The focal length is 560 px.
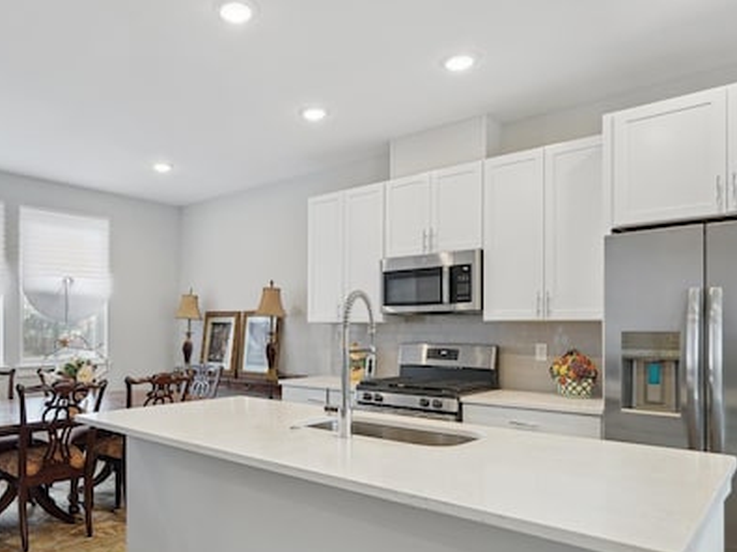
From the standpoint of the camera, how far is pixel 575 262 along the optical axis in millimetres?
3340

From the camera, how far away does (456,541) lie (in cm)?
156

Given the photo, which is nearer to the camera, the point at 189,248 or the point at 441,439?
the point at 441,439

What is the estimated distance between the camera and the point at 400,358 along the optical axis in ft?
14.0

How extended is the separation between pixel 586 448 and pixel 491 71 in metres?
2.11

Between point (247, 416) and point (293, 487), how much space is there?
1.98 feet

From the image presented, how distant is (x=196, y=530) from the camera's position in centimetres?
222

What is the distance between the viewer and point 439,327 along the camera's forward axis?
165 inches

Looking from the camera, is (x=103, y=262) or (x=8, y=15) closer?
(x=8, y=15)

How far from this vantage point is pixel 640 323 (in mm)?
2779

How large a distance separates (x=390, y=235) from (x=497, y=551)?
2.79 metres

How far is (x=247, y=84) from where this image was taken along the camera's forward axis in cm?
324

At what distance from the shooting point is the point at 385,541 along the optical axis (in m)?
1.68

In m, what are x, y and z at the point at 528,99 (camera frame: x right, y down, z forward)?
(0.95, -1.05, 3.62)

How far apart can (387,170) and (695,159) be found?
7.38 ft

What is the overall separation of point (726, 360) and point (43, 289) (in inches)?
204

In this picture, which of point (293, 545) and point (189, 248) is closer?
point (293, 545)

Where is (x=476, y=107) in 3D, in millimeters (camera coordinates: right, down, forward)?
(651, -1036, 3689)

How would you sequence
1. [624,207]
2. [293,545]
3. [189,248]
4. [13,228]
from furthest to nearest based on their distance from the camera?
[189,248] > [13,228] > [624,207] > [293,545]

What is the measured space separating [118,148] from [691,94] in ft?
12.2

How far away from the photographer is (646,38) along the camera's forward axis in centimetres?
293

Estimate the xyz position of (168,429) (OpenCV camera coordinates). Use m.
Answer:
(-0.79, 0.60, 2.09)

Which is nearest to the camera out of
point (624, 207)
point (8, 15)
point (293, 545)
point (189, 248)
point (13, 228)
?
point (293, 545)
